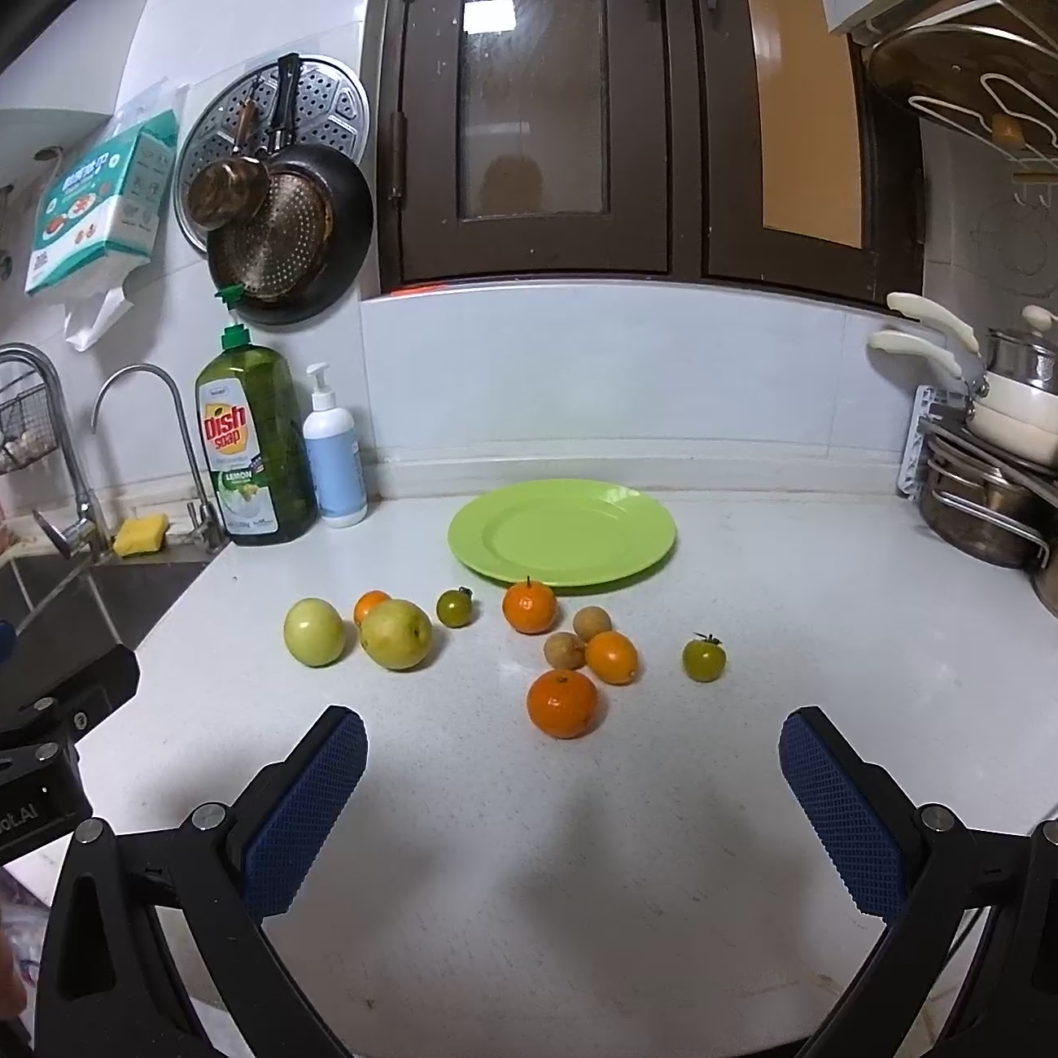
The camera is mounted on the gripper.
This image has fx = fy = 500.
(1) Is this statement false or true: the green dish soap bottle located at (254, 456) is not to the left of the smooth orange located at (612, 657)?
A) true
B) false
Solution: B)
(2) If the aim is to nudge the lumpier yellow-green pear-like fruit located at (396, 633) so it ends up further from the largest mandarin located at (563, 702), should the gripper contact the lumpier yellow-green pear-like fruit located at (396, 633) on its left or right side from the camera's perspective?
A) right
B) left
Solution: A)
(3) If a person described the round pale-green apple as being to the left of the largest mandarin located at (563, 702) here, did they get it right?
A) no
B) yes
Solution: B)
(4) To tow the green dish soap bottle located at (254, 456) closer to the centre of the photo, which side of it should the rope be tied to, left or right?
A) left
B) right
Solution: B)
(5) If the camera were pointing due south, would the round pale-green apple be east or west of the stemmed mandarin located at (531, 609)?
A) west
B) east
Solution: B)
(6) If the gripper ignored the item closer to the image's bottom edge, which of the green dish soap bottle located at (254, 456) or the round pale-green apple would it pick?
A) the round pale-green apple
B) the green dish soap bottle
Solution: B)
